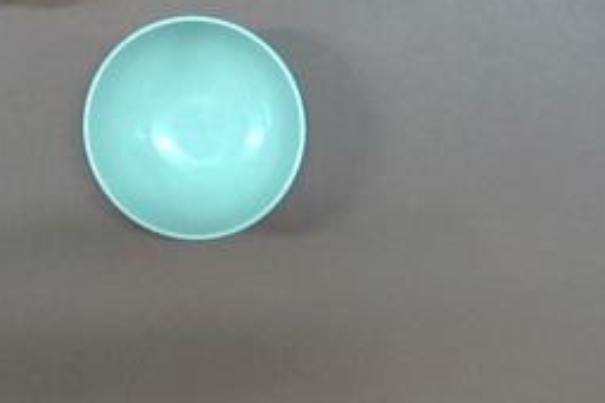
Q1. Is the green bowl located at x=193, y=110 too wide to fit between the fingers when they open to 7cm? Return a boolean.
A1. true

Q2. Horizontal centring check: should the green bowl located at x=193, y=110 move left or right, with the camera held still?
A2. right

